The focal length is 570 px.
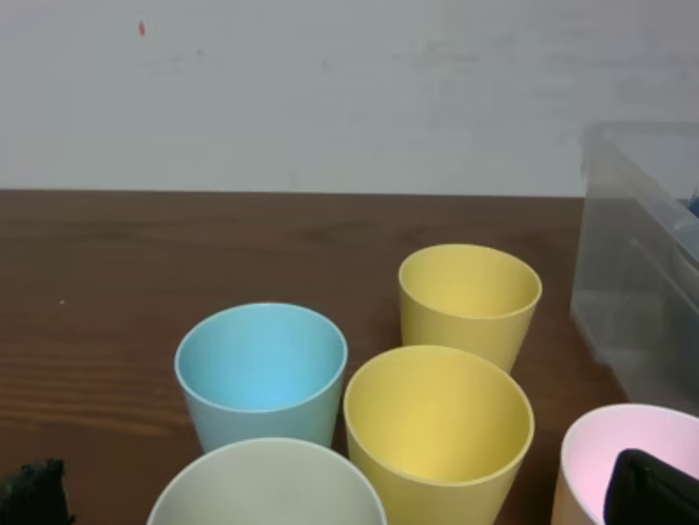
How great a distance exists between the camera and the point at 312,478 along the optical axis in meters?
0.205

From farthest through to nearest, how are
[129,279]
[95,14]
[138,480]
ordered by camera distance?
[95,14] → [129,279] → [138,480]

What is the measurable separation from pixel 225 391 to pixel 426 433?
0.103 meters

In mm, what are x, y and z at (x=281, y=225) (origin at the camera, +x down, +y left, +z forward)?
(-35, 65, 543)

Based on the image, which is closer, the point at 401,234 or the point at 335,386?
the point at 335,386

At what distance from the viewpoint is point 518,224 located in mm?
558

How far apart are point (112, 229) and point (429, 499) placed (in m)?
0.433

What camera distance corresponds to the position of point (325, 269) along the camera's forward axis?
1.568ft

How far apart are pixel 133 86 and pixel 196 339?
38.6cm

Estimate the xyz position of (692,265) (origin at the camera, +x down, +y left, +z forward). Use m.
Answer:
(0.002, -0.153, 0.258)

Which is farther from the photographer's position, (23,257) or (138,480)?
(23,257)

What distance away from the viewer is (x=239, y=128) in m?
0.574

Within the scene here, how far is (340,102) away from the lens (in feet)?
1.841

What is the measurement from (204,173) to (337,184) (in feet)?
0.462

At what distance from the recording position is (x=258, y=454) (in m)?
0.204

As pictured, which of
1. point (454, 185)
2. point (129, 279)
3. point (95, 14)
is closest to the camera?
point (129, 279)

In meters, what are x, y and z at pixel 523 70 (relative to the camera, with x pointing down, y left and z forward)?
(-0.181, -0.164, 0.547)

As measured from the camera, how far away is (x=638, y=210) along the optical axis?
31.6cm

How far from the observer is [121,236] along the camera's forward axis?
51.8 centimetres

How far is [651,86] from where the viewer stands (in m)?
0.555

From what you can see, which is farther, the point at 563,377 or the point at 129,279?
the point at 129,279

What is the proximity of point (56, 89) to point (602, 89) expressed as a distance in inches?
20.99

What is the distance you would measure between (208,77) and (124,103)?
0.091 metres
